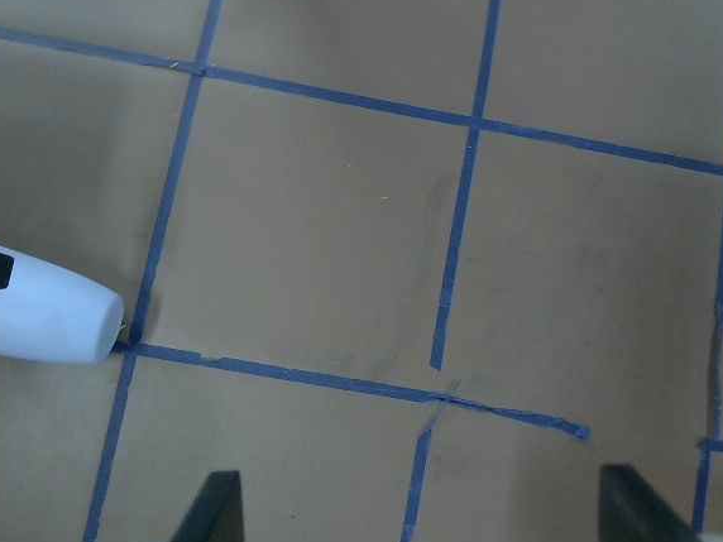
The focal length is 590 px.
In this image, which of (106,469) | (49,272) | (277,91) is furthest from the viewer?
(277,91)

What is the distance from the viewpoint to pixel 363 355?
0.484 m

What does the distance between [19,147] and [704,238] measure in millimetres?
589

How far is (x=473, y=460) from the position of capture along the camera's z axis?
1.573 feet

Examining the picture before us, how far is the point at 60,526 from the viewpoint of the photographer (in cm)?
46.0

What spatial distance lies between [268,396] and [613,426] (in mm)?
288

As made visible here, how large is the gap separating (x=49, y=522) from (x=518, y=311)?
0.411m

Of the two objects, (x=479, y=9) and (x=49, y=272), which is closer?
(x=49, y=272)

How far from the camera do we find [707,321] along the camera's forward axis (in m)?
0.500

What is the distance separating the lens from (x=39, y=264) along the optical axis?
16.86 inches

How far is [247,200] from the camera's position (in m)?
0.494

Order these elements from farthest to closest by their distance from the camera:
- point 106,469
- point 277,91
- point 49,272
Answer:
point 277,91, point 106,469, point 49,272

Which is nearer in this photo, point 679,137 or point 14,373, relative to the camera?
point 14,373

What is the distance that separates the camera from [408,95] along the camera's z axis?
1.671 feet

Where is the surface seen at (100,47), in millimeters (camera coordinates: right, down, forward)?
(-222, -190, 502)

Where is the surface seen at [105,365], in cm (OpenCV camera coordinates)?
(-20.6, 7.6, 47.5)

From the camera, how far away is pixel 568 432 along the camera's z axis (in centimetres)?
48.5

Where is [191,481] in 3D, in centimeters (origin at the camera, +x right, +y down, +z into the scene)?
(-13.5, 16.8, 46.8)

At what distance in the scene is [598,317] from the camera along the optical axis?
496 mm

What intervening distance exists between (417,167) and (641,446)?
301mm

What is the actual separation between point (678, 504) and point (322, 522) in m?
0.295

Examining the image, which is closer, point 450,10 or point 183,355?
point 183,355

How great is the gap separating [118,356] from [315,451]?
0.176 metres
